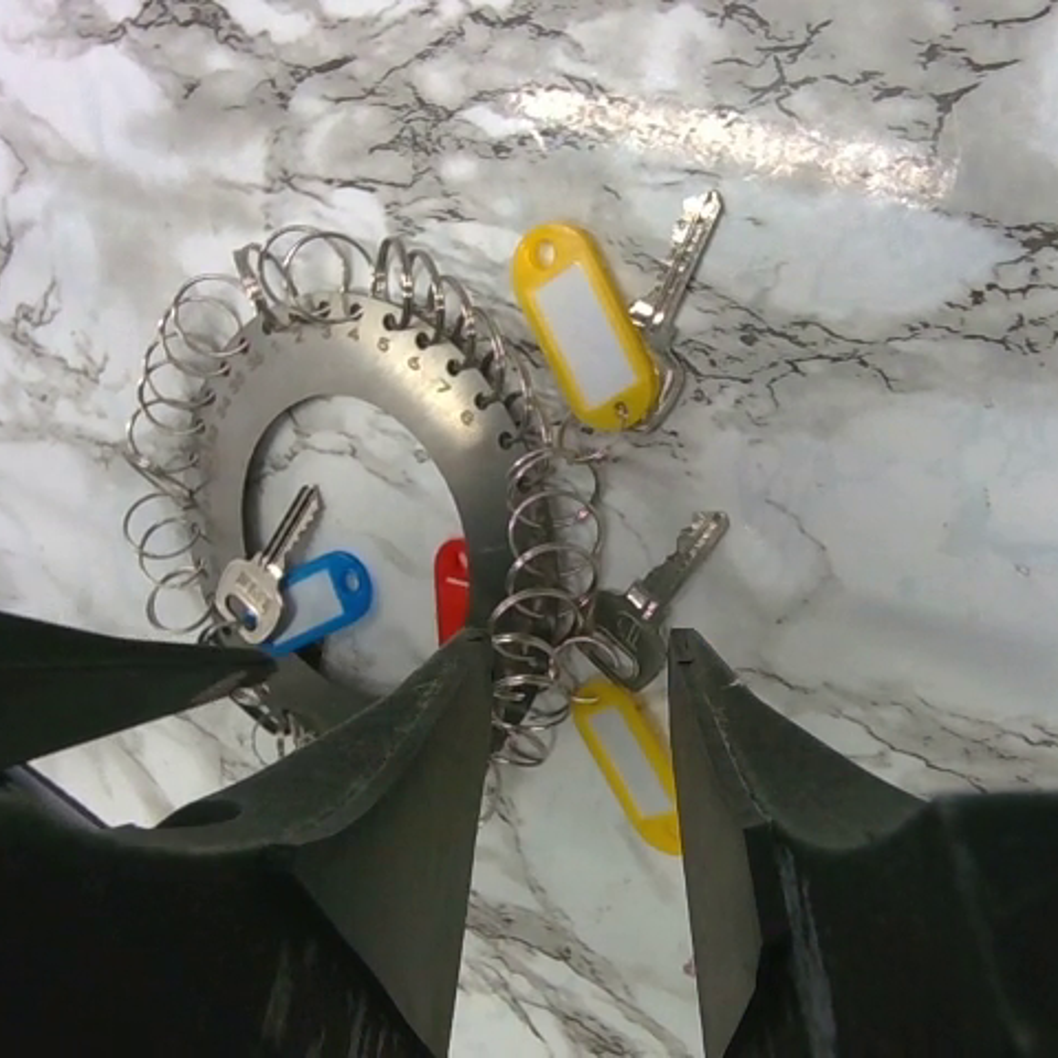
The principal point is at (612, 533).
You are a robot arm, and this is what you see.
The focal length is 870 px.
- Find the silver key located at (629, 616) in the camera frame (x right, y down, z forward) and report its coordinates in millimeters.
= (4, 20, 213)
